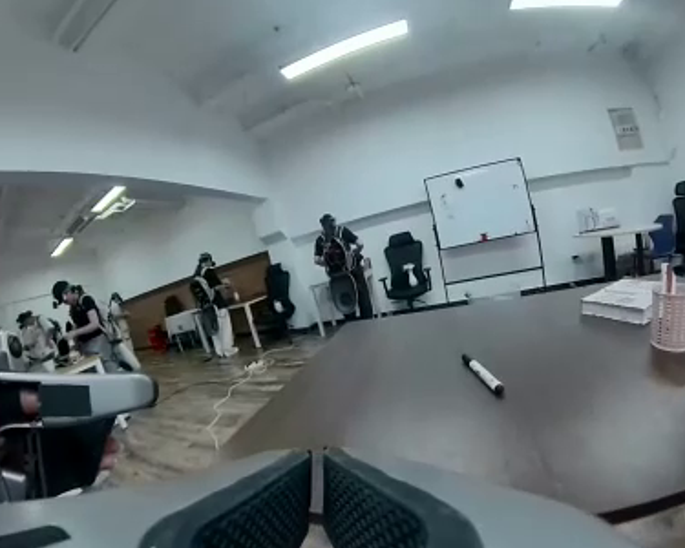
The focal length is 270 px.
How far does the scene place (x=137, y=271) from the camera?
5.322 meters

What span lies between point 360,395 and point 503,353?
30.1cm

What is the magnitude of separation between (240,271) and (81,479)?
4734 millimetres

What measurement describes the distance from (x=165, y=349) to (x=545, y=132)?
24.578 ft

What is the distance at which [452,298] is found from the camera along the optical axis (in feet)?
11.626

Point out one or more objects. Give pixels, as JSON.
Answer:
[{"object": "pink mesh pen holder", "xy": [673, 318]}]

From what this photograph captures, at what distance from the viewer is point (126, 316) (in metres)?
5.378

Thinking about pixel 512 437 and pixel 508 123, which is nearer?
pixel 512 437

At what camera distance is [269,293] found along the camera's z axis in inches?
160.62

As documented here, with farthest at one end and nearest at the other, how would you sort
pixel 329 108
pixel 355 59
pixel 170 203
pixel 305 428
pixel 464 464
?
1. pixel 170 203
2. pixel 329 108
3. pixel 355 59
4. pixel 305 428
5. pixel 464 464

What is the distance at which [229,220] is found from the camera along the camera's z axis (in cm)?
446.8

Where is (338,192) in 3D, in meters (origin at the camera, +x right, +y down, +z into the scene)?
(-0.042, -1.145, 3.868)

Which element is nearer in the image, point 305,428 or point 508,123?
point 305,428

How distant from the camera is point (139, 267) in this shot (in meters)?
5.283

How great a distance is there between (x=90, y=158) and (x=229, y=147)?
1912 mm

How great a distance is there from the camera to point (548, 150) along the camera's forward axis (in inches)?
118.44

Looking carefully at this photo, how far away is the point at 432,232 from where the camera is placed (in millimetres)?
3636

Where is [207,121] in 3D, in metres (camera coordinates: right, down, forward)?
(-1.597, -1.914, 2.990)
